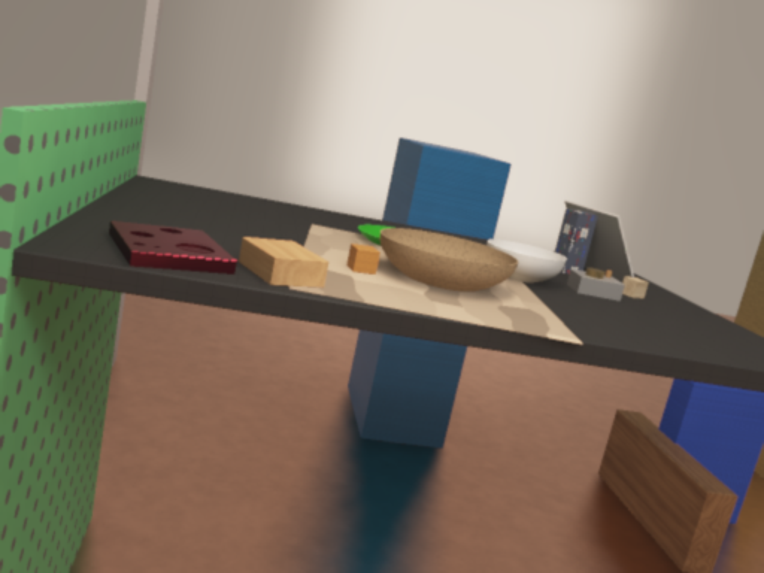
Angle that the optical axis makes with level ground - 13 degrees
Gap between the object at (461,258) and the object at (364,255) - 12mm
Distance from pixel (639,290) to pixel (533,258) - 254mm
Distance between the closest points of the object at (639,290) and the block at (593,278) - 38mm
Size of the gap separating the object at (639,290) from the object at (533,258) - 144mm
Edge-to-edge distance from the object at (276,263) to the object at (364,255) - 93mm
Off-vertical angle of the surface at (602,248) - 35 degrees
